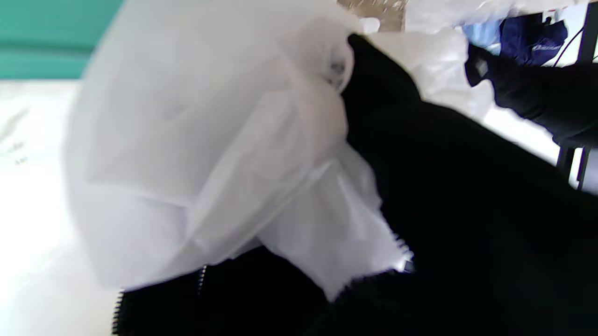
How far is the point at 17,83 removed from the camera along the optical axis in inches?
14.50

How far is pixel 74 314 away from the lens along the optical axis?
459 millimetres

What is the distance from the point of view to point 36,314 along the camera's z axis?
1.386 ft

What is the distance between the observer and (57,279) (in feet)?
1.428

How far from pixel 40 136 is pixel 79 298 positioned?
0.297 metres

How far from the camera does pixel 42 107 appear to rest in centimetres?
39.1

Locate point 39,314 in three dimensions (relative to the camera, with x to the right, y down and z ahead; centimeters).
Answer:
(-42.8, 25.3, 42.5)

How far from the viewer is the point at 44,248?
41.8 cm

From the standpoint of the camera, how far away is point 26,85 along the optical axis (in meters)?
0.375

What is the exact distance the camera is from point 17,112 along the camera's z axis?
374 millimetres

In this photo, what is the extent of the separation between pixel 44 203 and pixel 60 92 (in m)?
0.182

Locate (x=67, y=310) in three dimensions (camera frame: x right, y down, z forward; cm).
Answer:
(-40.2, 25.9, 45.1)

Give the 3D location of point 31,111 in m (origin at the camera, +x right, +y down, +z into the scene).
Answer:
(-0.396, -0.085, 0.384)

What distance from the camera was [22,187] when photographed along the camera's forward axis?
0.391m
